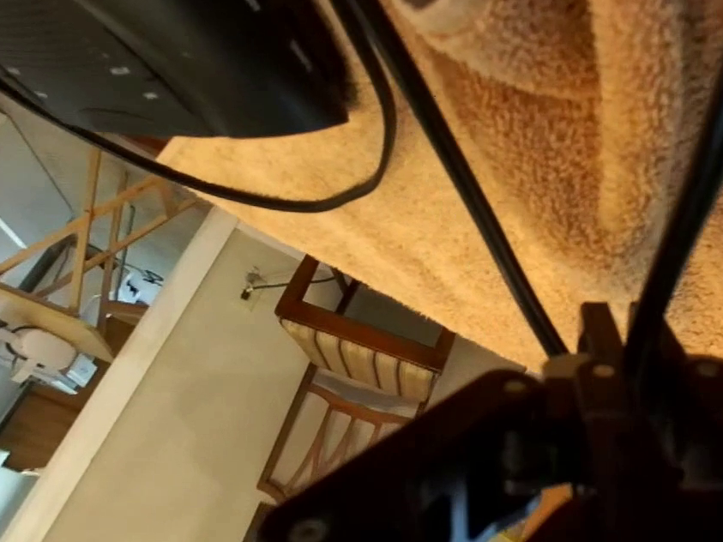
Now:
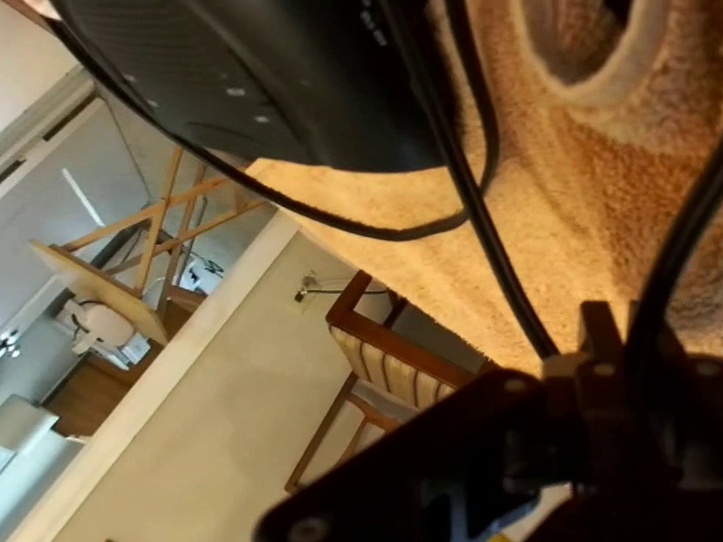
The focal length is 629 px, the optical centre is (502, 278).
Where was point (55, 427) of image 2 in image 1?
[6, 463]
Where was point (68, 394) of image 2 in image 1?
[15, 427]
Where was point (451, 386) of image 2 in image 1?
[412, 363]
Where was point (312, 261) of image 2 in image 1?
[253, 256]
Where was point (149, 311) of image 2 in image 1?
[89, 329]
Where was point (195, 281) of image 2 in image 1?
[135, 294]
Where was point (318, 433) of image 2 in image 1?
[284, 429]
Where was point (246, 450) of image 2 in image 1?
[212, 456]
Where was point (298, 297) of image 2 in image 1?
[245, 295]
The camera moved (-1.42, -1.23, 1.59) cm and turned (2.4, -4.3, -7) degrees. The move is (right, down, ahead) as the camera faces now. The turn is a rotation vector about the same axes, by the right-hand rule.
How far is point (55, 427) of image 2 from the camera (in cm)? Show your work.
Same point in image 1: (6, 463)
Lens distortion: small
Without the rotation = (6, 463) rotated by (-2.4, 4.3, 7) degrees = (54, 424)
Parallax in y = 424 − 427 = -3 px, too small to triangulate
Depth by eye ≈ 376.1 cm
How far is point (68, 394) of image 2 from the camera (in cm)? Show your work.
Same point in image 1: (15, 427)
Lens distortion: small
Without the rotation = (15, 427) rotated by (-2.4, 4.3, 7) degrees = (68, 391)
Parallax in y = 391 − 394 = -3 px, too small to triangulate
Depth by eye ≈ 383.4 cm
